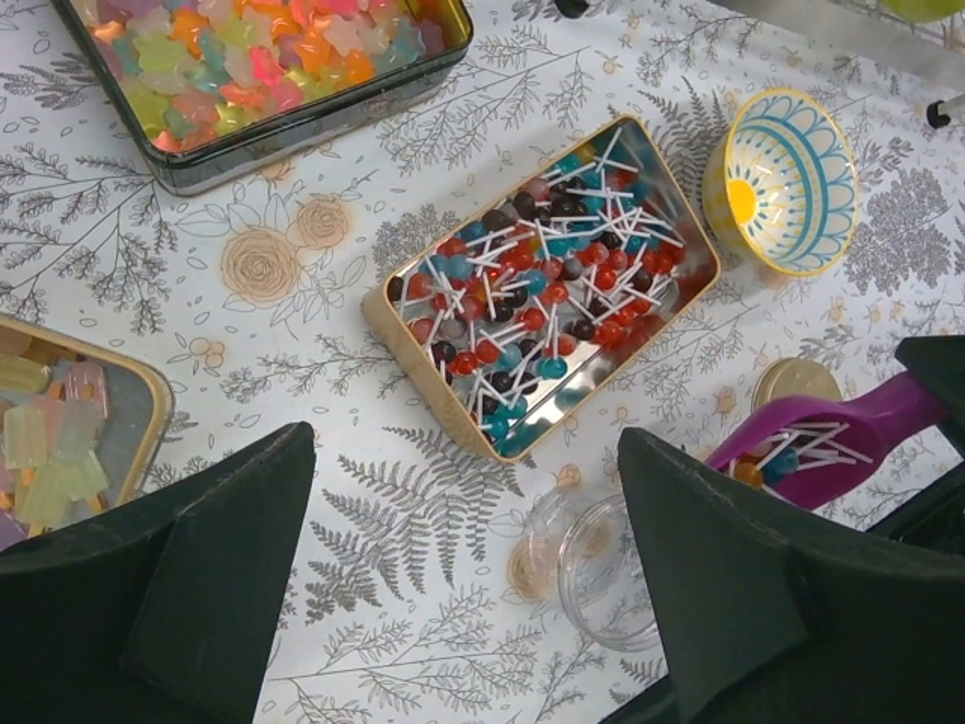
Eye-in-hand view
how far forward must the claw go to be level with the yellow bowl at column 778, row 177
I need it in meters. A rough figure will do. Estimated 0.30 meters.
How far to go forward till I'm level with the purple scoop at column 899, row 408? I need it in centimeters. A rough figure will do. 8 centimeters from the fingertips.
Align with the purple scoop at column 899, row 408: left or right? Right, I think.
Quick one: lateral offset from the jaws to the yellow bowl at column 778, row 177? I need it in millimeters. 224 millimeters right, more or less.
